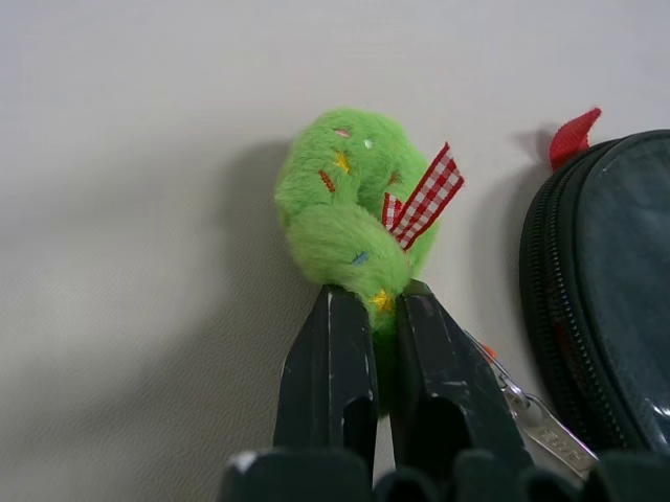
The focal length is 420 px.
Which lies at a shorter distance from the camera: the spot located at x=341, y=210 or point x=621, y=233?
spot located at x=341, y=210
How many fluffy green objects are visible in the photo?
One.
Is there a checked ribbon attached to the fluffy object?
Yes, there is.
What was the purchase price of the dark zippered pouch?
The price of the pouch cannot be determined from the photo.
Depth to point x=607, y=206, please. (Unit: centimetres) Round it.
14
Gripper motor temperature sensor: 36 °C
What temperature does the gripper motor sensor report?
36 °C.
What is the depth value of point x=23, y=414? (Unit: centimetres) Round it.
9
